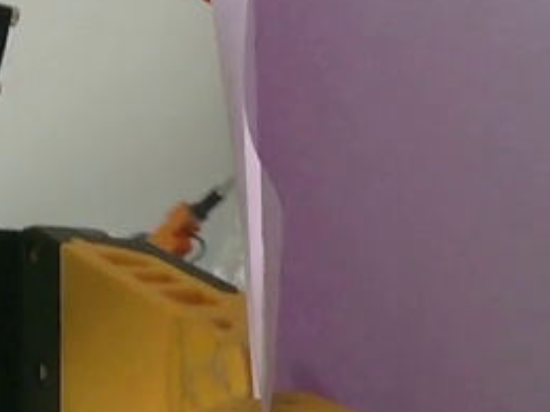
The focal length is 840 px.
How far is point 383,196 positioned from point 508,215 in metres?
0.018

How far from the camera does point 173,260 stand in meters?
0.179

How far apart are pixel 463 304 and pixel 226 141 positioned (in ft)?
1.819

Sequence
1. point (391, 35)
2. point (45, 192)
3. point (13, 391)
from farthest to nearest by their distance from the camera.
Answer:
point (45, 192)
point (13, 391)
point (391, 35)

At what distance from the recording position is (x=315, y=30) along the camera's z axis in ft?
0.331

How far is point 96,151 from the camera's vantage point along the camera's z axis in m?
0.629

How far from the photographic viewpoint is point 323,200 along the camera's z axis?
4.16 inches

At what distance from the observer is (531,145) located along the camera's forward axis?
110mm

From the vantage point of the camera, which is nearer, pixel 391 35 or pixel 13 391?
pixel 391 35

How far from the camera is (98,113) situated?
0.620 m

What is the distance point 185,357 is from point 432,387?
4.5cm

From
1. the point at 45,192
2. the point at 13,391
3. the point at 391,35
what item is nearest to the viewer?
the point at 391,35

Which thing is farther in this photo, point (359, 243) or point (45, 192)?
point (45, 192)

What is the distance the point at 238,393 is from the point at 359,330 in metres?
0.030

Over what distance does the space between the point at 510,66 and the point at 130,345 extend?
8.5 centimetres

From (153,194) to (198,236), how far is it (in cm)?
5.4

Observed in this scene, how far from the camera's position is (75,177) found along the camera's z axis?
0.629 meters

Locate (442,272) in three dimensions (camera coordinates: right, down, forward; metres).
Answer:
(0.022, 0.009, 0.112)

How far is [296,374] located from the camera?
0.358 ft

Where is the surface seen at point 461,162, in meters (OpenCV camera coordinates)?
(0.024, -0.006, 0.109)

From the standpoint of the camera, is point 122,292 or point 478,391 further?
point 122,292

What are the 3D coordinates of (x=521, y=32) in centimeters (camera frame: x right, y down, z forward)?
(3.2, -2.2, 10.6)

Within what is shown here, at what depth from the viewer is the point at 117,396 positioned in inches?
6.13
